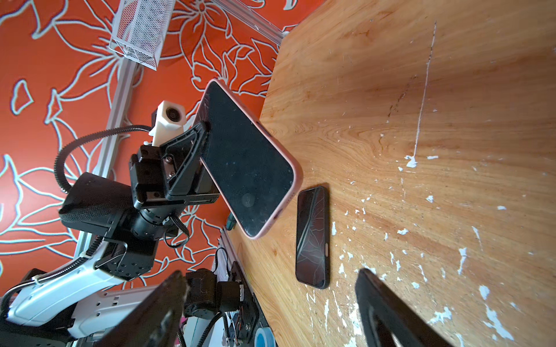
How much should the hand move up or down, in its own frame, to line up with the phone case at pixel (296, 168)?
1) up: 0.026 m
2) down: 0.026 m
1
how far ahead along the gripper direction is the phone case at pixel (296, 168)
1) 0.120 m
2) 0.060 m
2
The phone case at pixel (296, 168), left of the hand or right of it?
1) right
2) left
1
